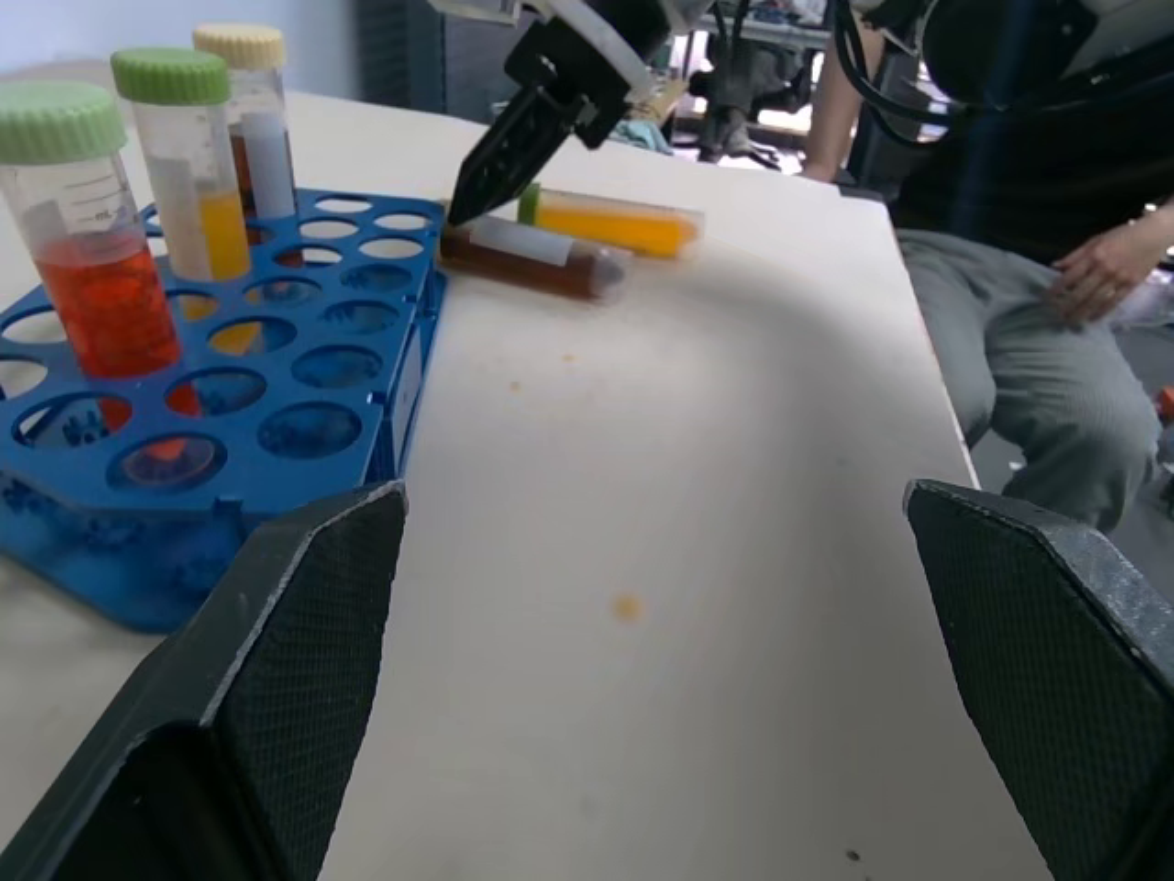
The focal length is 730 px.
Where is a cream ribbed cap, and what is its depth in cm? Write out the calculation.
Pixel: (250, 46)
Endpoints: (195, 46), (283, 46)
Size in pixels = 283 - 195 = 88 px
Actual size: about 3.3 cm
Depth = focal length * actual size / size in pixels = 730 * 3.3 / 88 = 27.4 cm
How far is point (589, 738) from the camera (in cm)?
18.1
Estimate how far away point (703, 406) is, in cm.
31.8
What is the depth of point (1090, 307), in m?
0.972
